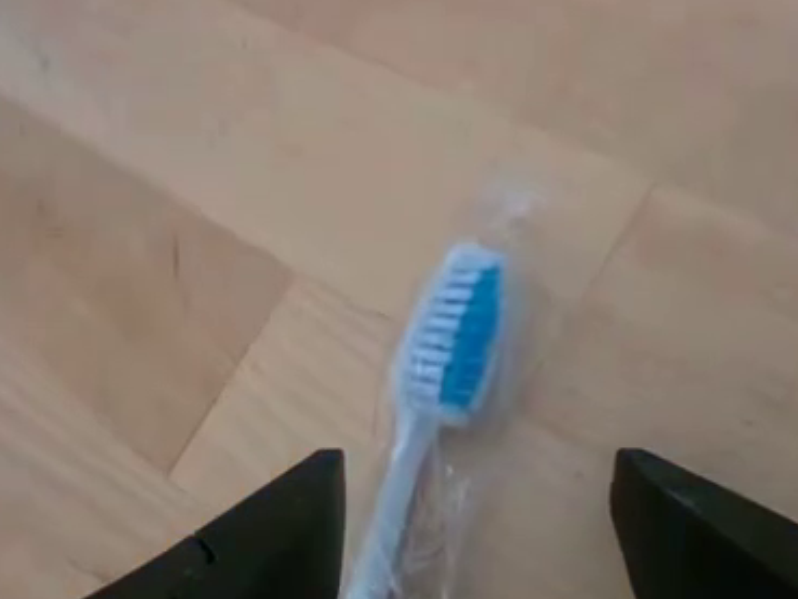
how far ahead along the gripper direction is the blue toothbrush
No need to be exact. Don't use digits. Fifteen millimetres.
how far left-right is the blue toothbrush relative to the hand
No need to be exact. Don't use digits. Left: five millimetres.
Need the vertical delta between the gripper's pointing axis and the blue toothbrush in tool coordinates. No need to be exact. Don't use digits. Up: fifteen millimetres.
